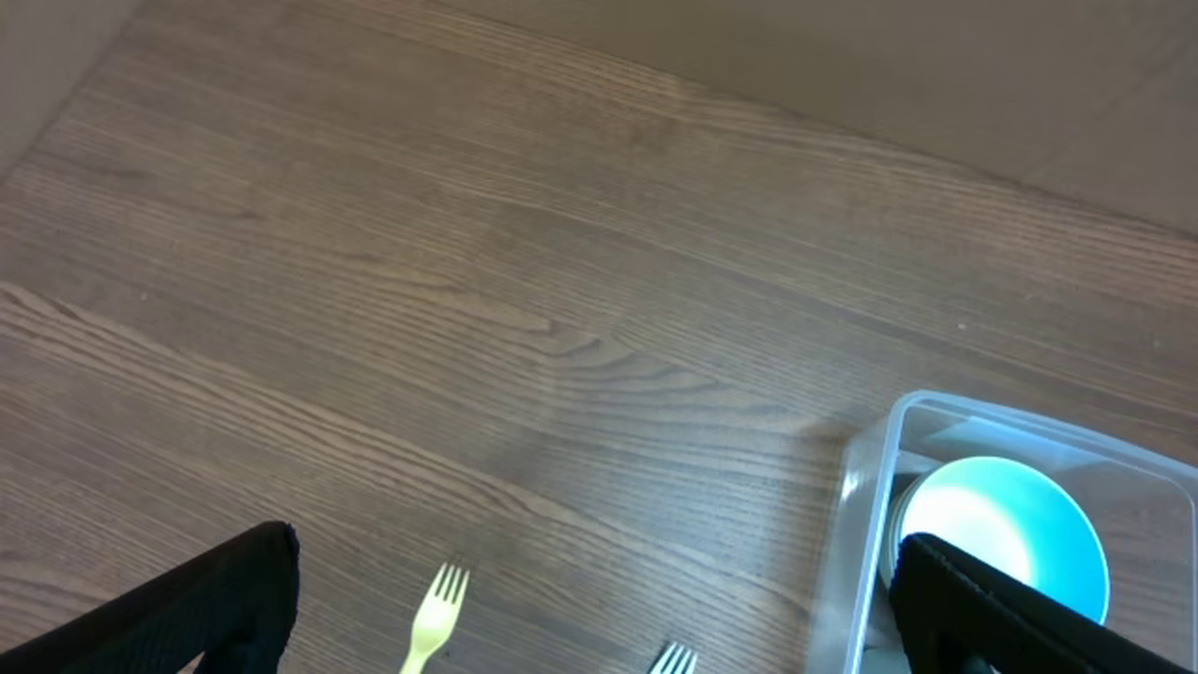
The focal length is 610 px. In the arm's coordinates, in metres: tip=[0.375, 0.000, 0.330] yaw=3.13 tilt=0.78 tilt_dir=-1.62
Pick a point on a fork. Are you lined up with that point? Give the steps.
Fork: at (438, 611)
Going straight down, the gripper lands at: (581, 546)
Gap right in the picture ≈ -0.094 m
Gap up in the picture ≈ -0.041 m
Picture right, in the arm's axes = (cos(yaw), sin(yaw)) = (cos(3.13), sin(3.13)) = (-1.000, 0.012)
Picture up, in the arm's axes = (-sin(yaw), cos(yaw)) = (-0.012, -1.000)
Move = gap right * picture right + gap up * picture up = -0.094 * (-1.000, 0.012) + (-0.041) * (-0.012, -1.000) = (0.094, 0.040) m
Goal = tip + move = (0.375, 0.000) + (0.094, 0.040) = (0.469, 0.040) m
Length of the move = sqrt(0.094^2 + 0.040^2) = 0.102 m
Lined up (within 0.02 m)? 0.102 >= 0.02, so no
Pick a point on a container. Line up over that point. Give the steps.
Container: at (1133, 489)
Going straight down, the gripper lands at: (581, 546)
Gap right in the picture ≈ 0.332 m
Gap up in the picture ≈ 0.034 m
Picture right, in the arm's axes = (cos(yaw), sin(yaw)) = (cos(3.13), sin(3.13)) = (-1.000, 0.012)
Picture up, in the arm's axes = (-sin(yaw), cos(yaw)) = (-0.012, -1.000)
Move = gap right * picture right + gap up * picture up = 0.332 * (-1.000, 0.012) + 0.034 * (-0.012, -1.000) = (-0.332, -0.030) m
Goal = tip + move = (0.375, 0.000) + (-0.332, -0.030) = (0.043, -0.030) m
Length of the move = sqrt((-0.332)^2 + (-0.030)^2) = 0.333 m
Already lined up (within 0.02 m)? 0.333 >= 0.02, so no
